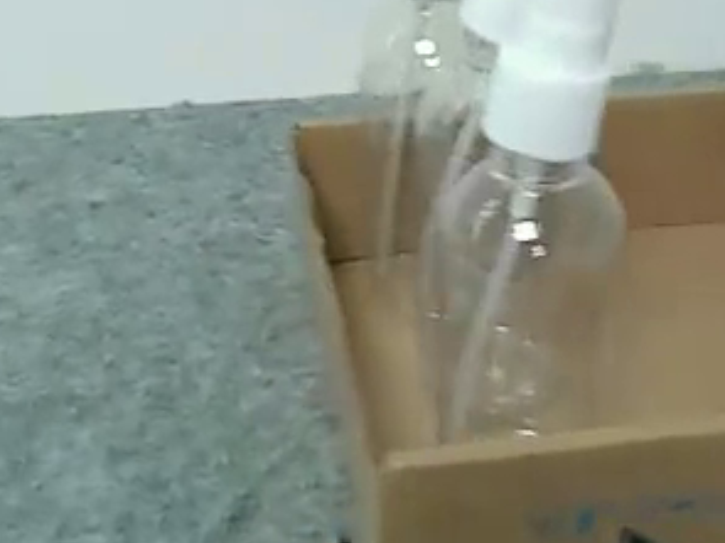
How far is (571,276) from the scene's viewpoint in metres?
0.243

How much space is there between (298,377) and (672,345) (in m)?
0.118

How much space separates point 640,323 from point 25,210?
22.6 centimetres

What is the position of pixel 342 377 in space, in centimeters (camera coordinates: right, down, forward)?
(-0.5, 2.6, 27.8)

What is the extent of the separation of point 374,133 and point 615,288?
94 mm

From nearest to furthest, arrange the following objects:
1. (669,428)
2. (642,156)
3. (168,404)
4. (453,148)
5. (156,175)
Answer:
(669,428) → (453,148) → (168,404) → (642,156) → (156,175)

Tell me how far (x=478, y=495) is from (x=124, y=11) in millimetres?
295

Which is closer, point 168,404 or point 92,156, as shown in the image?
point 168,404

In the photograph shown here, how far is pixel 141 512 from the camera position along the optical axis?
300 millimetres

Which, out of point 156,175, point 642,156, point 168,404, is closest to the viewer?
point 168,404

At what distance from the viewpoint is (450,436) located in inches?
11.08

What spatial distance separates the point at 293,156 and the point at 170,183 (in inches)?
3.96

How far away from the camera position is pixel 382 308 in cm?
36.2

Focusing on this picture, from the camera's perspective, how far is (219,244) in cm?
40.1

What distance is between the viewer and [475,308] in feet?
0.830

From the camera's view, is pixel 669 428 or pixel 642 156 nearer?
pixel 669 428

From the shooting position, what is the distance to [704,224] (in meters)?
0.395

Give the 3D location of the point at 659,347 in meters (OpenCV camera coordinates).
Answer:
(0.093, 0.023, 0.341)

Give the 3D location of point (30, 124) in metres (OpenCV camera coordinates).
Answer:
(-0.133, -0.058, 0.474)

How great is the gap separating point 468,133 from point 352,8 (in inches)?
8.22

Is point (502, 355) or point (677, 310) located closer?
point (502, 355)

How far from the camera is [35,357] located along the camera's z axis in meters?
0.355

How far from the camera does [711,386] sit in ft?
1.070
